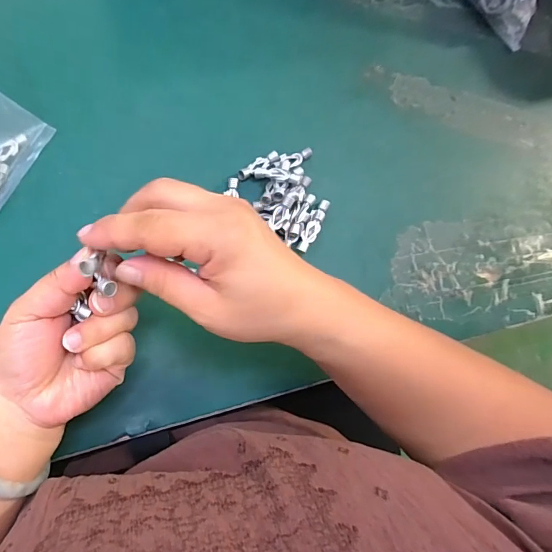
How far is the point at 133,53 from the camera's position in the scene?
358mm

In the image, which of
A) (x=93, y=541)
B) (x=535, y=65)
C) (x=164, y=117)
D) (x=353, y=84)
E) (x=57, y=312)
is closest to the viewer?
(x=93, y=541)

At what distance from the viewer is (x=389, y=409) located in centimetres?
26.4

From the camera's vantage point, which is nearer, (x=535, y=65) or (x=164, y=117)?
(x=164, y=117)

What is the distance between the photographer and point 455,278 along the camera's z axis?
1.262ft

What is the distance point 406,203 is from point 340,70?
0.441ft

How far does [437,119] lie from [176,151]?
236 millimetres

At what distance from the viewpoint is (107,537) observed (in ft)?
0.549

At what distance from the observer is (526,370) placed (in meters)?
1.262

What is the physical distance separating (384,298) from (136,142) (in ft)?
0.808

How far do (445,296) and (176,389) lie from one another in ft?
0.774

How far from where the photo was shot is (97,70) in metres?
0.347

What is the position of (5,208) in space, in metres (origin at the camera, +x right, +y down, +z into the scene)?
(-0.216, -0.053, 0.297)

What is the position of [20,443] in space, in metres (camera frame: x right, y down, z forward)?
(-0.145, 0.096, 0.204)

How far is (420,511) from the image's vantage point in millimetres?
193

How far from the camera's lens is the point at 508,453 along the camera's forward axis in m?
0.250

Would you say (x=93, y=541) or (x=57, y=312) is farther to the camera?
(x=57, y=312)

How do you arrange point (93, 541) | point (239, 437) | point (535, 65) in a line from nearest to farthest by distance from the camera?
1. point (93, 541)
2. point (239, 437)
3. point (535, 65)

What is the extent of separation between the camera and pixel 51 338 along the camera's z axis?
0.677 ft

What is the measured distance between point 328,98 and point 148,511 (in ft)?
1.162

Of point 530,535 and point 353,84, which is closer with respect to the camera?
point 530,535

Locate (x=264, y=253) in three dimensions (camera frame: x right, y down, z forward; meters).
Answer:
(-0.008, -0.010, 0.203)

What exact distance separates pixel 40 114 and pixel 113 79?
70mm
